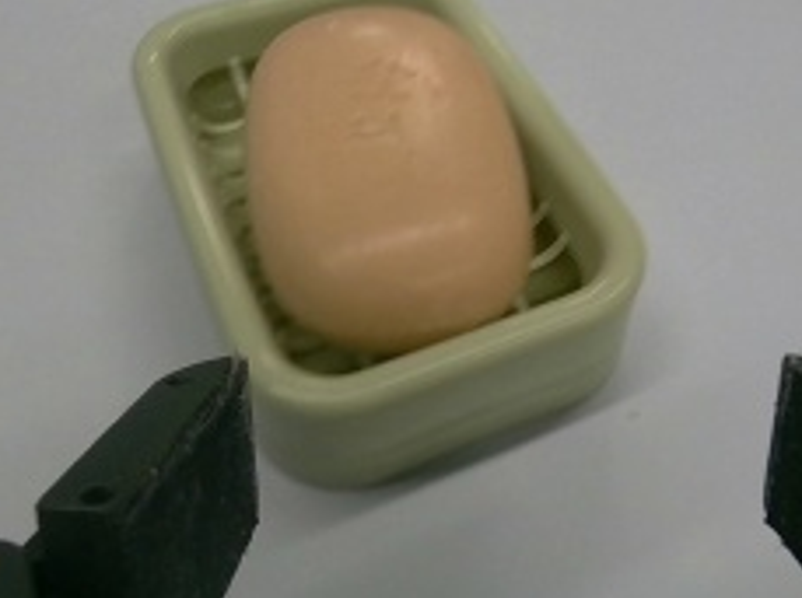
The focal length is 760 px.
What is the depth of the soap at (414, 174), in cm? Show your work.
Actual size ≈ 5.6 cm
Endpoints: (246, 197), (524, 160)
Size in pixels = sqrt((524 - 246)^2 + (197 - 160)^2) = 280 px
Depth = focal length * actual size / size in pixels = 760 * 5.6 / 280 = 15.2 cm
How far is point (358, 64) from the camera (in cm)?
15.7
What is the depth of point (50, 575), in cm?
6.7
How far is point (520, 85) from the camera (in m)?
0.176
